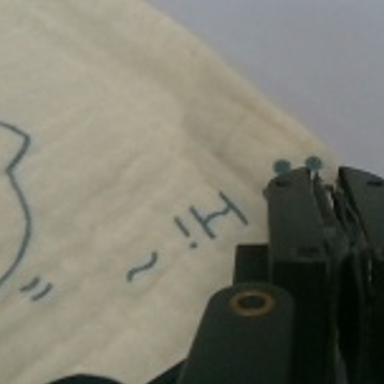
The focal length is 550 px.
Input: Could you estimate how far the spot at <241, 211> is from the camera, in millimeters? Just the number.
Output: 100
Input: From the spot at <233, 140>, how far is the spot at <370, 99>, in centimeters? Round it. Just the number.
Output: 4
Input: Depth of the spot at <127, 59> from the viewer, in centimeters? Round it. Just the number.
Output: 13
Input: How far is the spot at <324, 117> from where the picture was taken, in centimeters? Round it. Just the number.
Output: 13
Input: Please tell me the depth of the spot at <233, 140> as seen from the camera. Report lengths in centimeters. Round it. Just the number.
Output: 11
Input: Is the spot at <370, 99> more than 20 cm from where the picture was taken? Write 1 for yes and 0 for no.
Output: 0
